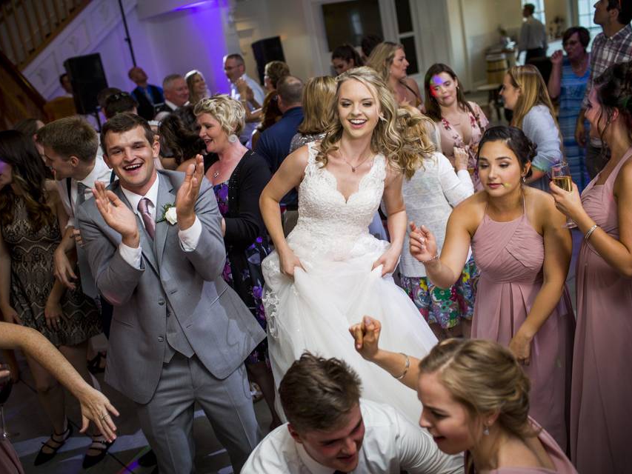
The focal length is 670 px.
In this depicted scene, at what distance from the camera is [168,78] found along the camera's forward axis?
6.76 meters

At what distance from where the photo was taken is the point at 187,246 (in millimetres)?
2272

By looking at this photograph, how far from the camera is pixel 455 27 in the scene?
11.9 m

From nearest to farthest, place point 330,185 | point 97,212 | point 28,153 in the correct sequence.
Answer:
point 97,212 → point 330,185 → point 28,153

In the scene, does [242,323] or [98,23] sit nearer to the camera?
[242,323]

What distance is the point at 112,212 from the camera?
2.21 meters

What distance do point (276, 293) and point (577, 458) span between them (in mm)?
1319

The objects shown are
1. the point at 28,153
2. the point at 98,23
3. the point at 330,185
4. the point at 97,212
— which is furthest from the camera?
the point at 98,23

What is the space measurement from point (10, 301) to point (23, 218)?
48 centimetres

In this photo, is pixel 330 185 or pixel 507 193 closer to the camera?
pixel 507 193

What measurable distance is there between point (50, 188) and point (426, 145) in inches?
76.5

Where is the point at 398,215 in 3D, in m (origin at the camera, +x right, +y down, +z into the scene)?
(0.36, -0.10, 2.95)

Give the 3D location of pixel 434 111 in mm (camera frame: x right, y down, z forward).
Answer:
(751, -795, 4258)

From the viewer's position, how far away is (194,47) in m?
11.0

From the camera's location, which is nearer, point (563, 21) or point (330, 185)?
point (330, 185)

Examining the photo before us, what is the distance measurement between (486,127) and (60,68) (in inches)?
322

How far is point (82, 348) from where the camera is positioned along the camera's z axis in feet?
11.7

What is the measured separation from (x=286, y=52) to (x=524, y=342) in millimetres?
9432

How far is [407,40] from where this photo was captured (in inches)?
453

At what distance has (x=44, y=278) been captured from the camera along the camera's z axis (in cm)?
353

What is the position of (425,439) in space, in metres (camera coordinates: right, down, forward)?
(0.32, 0.59, 1.97)

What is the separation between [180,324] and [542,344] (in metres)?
1.32

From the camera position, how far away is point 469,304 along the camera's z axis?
3.46m
